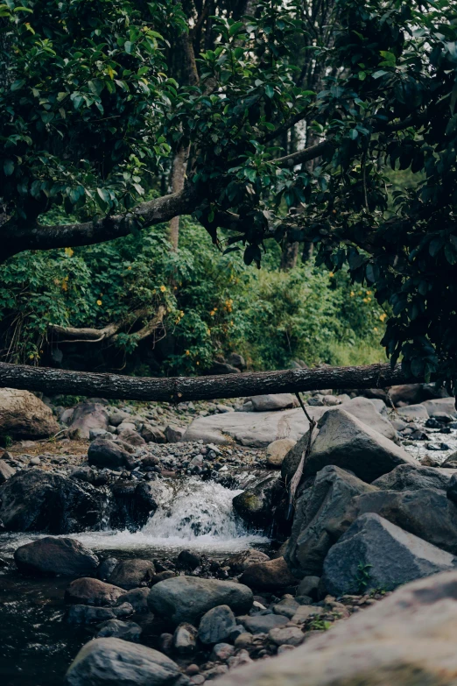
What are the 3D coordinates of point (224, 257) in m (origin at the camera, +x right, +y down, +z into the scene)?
(-0.08, -1.77, 13.99)

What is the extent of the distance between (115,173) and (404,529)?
4.50m

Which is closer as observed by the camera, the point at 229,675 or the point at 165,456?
the point at 229,675

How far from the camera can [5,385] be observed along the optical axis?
6.73 meters

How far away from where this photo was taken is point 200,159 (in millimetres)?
6176

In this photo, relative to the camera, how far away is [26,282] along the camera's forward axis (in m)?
11.1

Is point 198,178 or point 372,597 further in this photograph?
point 198,178

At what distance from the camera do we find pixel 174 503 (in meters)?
7.90

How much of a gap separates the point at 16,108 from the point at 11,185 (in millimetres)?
699

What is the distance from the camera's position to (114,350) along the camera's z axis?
12.8m

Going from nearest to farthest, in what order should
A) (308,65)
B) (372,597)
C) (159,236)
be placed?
1. (372,597)
2. (159,236)
3. (308,65)

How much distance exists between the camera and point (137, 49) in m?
6.41

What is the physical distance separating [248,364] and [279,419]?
3.99m

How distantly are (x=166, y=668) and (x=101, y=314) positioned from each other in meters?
9.46

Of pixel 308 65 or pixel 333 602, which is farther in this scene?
pixel 308 65

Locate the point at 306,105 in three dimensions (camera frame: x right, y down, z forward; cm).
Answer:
(74, -223, 638)

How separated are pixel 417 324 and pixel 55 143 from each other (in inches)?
171

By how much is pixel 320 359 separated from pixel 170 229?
5.06m

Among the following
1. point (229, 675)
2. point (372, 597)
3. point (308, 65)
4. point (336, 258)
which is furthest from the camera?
point (308, 65)

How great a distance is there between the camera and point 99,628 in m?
4.75

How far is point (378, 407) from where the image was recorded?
1251 cm

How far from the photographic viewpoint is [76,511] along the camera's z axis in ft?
25.1

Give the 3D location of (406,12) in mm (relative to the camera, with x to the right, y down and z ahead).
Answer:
(1383, -2562, 5273)
